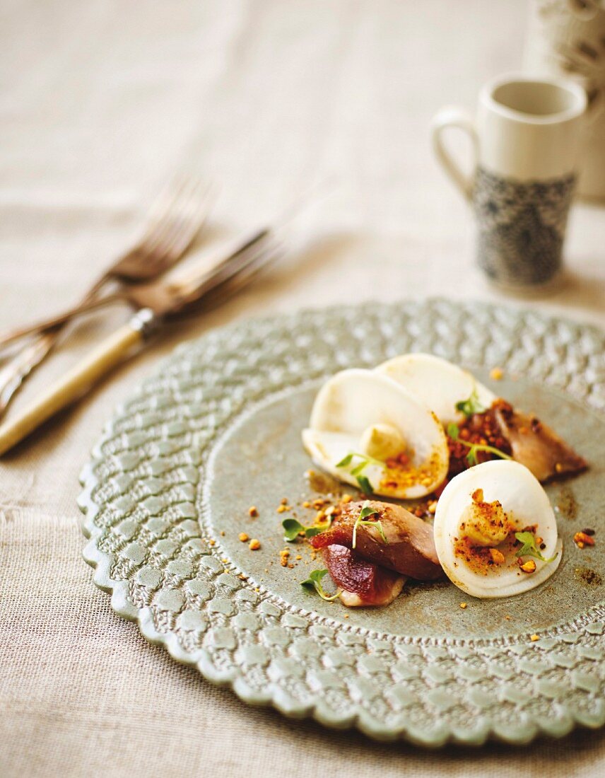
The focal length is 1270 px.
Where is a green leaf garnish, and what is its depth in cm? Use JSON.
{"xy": [473, 445], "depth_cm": 51.4}
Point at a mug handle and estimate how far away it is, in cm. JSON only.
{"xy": [444, 155], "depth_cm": 64.9}
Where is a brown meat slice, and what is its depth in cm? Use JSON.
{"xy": [398, 536], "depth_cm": 48.4}
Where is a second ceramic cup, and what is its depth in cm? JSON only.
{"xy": [518, 173], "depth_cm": 60.9}
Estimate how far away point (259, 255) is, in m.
0.666
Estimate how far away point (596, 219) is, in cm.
70.3
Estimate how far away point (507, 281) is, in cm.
64.7
